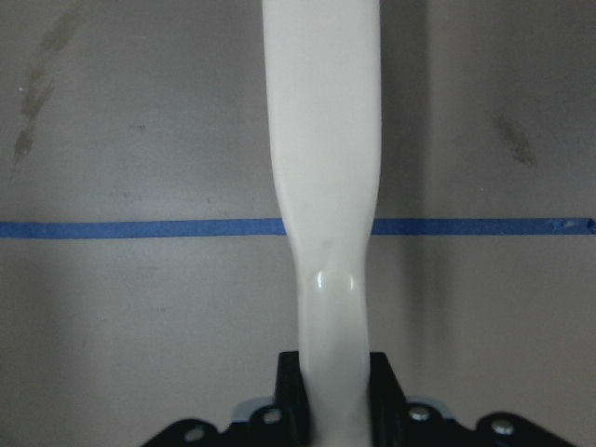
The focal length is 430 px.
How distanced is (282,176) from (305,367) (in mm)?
63

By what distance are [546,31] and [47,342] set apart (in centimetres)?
34.5

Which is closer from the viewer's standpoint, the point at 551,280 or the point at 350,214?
the point at 350,214

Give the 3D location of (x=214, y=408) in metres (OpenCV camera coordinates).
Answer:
(-0.056, 0.121, 0.282)

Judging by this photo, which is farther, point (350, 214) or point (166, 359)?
point (166, 359)

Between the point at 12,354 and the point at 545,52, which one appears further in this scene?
the point at 12,354

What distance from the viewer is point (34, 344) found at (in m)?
0.276

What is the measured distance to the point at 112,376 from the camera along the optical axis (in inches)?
10.99

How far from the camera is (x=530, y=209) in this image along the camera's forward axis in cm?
25.1

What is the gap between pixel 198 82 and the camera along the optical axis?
0.786 ft

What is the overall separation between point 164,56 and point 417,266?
18.8 centimetres

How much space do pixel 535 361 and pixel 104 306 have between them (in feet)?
0.890

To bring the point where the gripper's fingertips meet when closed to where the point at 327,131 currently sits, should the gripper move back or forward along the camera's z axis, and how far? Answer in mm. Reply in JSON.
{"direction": "back", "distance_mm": 18}

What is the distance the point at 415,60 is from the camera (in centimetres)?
23.5

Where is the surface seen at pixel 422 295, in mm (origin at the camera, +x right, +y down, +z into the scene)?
(74, 44, 263)

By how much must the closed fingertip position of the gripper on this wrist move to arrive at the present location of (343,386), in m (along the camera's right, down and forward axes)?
(0.002, -0.005, -0.021)

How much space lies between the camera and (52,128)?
0.246 metres

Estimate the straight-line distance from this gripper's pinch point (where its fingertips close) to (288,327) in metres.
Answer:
0.111

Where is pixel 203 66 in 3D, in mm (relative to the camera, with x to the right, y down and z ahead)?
(-53, -86, 238)

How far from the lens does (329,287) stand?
0.464 feet

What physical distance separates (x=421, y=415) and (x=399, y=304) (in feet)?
0.512

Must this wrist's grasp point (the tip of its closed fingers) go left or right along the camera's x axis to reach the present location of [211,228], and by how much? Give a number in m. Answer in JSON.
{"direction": "left", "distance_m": 0.064}

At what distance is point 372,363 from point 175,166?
0.533ft

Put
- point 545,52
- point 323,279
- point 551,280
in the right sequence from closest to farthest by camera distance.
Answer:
point 323,279, point 545,52, point 551,280

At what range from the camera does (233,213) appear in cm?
25.5

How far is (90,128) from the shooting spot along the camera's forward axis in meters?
0.246

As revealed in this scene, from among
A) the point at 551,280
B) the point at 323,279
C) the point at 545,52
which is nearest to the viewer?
the point at 323,279
